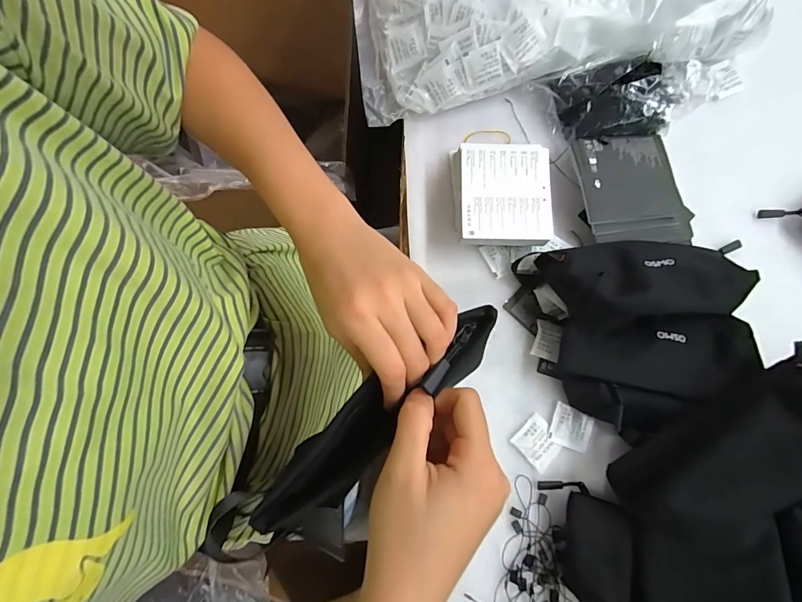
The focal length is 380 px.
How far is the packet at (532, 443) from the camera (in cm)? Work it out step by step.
Endpoints: (522, 426), (554, 459)
Real size ≈ 4.6 cm
Size in the image = √((554 - 522)² + (459 - 426)²) = 46 px
Depth = focal length × real size / size in the image = 380 × 4.6 / 46 = 38.0 cm
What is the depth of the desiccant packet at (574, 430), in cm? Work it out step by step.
Endpoints: (551, 421), (591, 434)
Real size ≈ 4.2 cm
Size in the image = √((591 - 551)² + (434 - 421)²) = 42 px
Depth = focal length × real size / size in the image = 380 × 4.2 / 42 = 38.0 cm
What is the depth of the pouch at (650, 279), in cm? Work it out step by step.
Endpoints: (517, 279), (758, 272)
Real size ≈ 23.7 cm
Size in the image = √((758 - 517)² + (279 - 272)²) = 241 px
Depth = focal length × real size / size in the image = 380 × 23.7 / 241 = 37.4 cm
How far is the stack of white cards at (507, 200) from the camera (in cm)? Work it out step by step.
Endpoints: (453, 192), (551, 192)
Real size ≈ 10.4 cm
Size in the image = 551 - 453 = 98 px
Depth = focal length × real size / size in the image = 380 × 10.4 / 98 = 40.3 cm
